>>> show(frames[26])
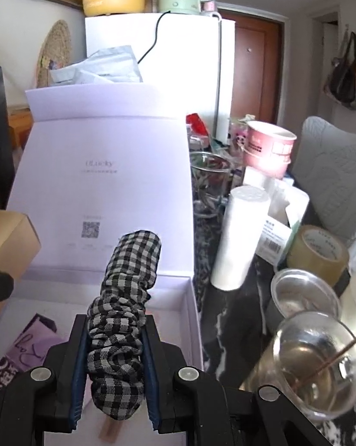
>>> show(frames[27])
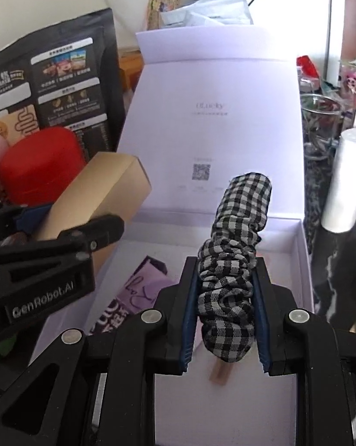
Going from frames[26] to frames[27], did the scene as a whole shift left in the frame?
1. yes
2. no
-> 2.
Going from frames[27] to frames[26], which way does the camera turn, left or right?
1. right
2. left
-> 1.
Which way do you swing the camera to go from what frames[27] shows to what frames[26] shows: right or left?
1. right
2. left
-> 1.
